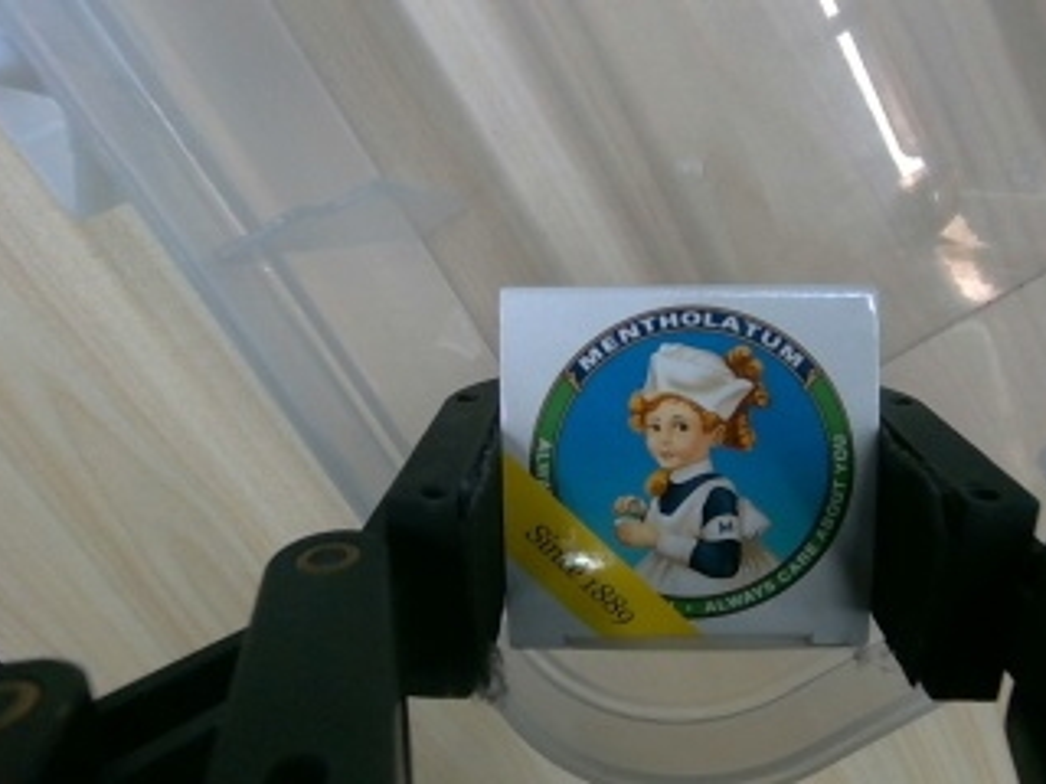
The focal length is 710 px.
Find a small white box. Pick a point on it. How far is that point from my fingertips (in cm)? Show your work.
Where the fingertips would meet: pixel (672, 432), depth: about 11.2 cm
Small white box: pixel (691, 393), depth: about 8.3 cm
Ahead = object depth - fingertip depth = 8.3 - 11.2 = -2.9 cm
Right of the fingertips: about 0.0 cm
Down from the fingertips: about -0.6 cm
Distance = sqrt(ahead^2 + right^2 + down^2) = sqrt((-2.9)^2 + 0.0^2 + (-0.6)^2) = 3.0 cm
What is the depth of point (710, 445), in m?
0.084
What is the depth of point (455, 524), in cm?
7.1
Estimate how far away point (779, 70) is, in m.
0.177
